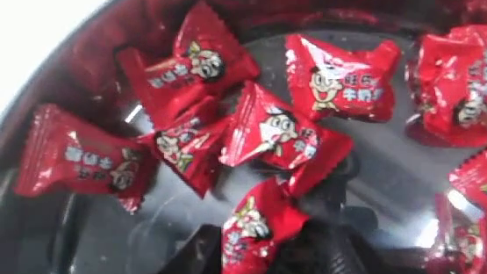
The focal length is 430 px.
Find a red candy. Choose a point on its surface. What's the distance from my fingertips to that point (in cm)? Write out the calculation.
Where the fingertips would meet: pixel (277, 255), depth ≈ 12.0 cm
Red candy: pixel (68, 154), depth ≈ 13.8 cm
Ahead = object depth − fingertip depth = 13.8 − 12.0 = 1.8 cm
Right of the fingertips ≈ -6.6 cm
Down from the fingertips ≈ -2.8 cm
Total distance = √(ahead² + right² + down²) = √(1.8² + (-6.6)² + (-2.8)²) = 7.4 cm
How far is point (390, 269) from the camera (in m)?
0.093
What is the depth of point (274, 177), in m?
0.148
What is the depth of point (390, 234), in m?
0.154
